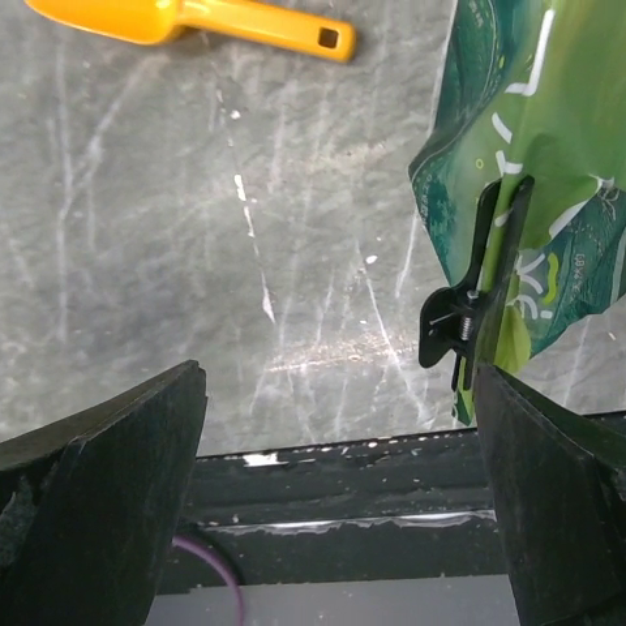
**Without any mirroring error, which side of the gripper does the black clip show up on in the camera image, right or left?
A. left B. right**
B.

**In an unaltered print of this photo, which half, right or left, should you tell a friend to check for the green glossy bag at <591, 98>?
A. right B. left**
A.

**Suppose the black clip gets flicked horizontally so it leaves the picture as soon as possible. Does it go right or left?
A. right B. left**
A.

